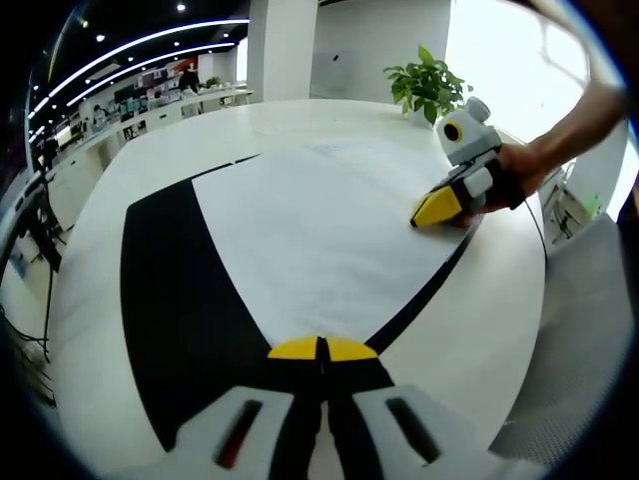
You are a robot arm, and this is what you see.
Prompt: Distance from camera to the point at 414,225: does it exceed 3 inches? Format: JSON
Response: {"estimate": true}

Prompt: Of the point at 468,131 and the point at 296,163, which sits deeper in the scene? Format: JSON
Response: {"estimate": "point at 296,163"}

Prompt: The point at 304,70 and the point at 310,59: distance in inches? Round it. Format: JSON
Response: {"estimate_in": 8}

Prompt: How far are the point at 296,163 and the point at 147,180 from each other in inches? Round it. Format: JSON
Response: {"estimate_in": 11}

